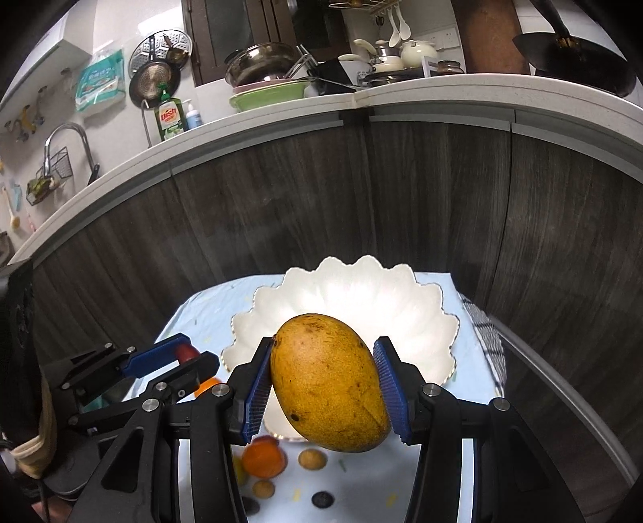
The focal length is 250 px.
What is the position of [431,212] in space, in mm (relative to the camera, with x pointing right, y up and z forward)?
(204, 124, 437)

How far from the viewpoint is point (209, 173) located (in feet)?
1.454

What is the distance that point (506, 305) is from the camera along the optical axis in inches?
12.92

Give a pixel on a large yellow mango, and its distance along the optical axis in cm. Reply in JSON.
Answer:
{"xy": [328, 381], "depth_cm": 9.0}

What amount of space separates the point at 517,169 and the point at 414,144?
8.31 inches

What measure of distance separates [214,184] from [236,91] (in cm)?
44.9

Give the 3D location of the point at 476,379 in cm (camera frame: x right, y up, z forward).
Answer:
(18.5, -12.5, 24.3)

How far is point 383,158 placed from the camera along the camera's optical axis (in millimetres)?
503

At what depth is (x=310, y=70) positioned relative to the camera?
0.758m

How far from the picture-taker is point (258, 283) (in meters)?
0.499

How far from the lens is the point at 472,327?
0.301 m

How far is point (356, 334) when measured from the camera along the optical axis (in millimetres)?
110

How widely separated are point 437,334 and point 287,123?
19.23 inches

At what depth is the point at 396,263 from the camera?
2.090 ft

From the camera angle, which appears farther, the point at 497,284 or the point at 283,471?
the point at 497,284

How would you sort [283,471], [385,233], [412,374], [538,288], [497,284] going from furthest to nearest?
1. [385,233]
2. [497,284]
3. [538,288]
4. [283,471]
5. [412,374]

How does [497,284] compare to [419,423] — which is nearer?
[419,423]

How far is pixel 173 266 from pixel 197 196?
0.578 ft
